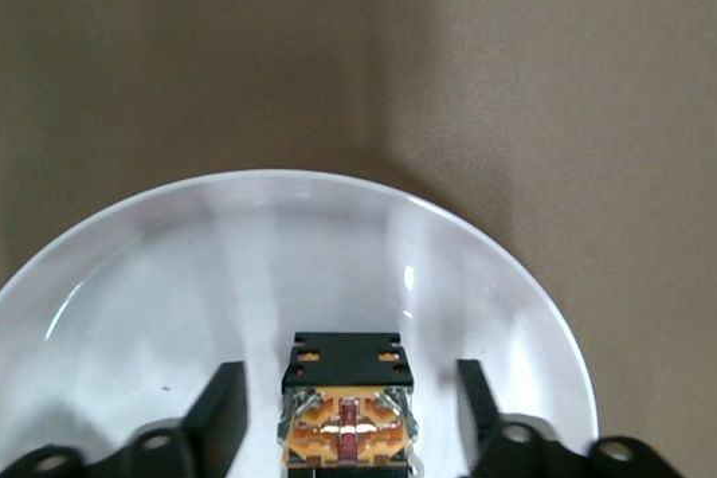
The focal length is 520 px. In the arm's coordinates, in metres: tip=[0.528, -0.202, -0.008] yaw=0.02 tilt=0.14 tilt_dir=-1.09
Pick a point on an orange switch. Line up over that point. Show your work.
Orange switch: pixel (348, 407)
Where the gripper would land: (350, 381)
Error right in the image ≈ -0.001 m
Error up in the image ≈ 0.012 m (as if seen from straight overhead; perspective puts the point's pixel below the landing spot)
Image right, in the arm's axes = (cos(yaw), sin(yaw)) = (cos(0.02), sin(0.02)) = (1.000, 0.020)
Image up, in the arm's axes = (-sin(yaw), cos(yaw)) = (-0.020, 1.000)
Move = error right * image right + error up * image up = -0.001 * (1.000, 0.020) + 0.012 * (-0.020, 1.000) = (-0.001, 0.012) m
Target = tip + move = (0.528, -0.202) + (-0.001, 0.012) = (0.527, -0.190) m
Length of the move = sqrt((-0.001)^2 + 0.012^2) = 0.012 m
Lined up already (within 0.02 m)? 0.012 < 0.02, so yes
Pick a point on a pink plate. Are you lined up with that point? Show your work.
Pink plate: pixel (112, 273)
Where the gripper would land: (350, 381)
Error right in the image ≈ -0.065 m
Error up in the image ≈ 0.042 m
Image right, in the arm's axes = (cos(yaw), sin(yaw)) = (cos(0.02), sin(0.02)) = (1.000, 0.020)
Image up, in the arm's axes = (-sin(yaw), cos(yaw)) = (-0.020, 1.000)
Move = error right * image right + error up * image up = -0.065 * (1.000, 0.020) + 0.042 * (-0.020, 1.000) = (-0.066, 0.041) m
Target = tip + move = (0.528, -0.202) + (-0.066, 0.041) = (0.462, -0.161) m
Length of the move = sqrt((-0.066)^2 + 0.041^2) = 0.078 m
Lined up (within 0.02 m)? 0.078 >= 0.02, so no
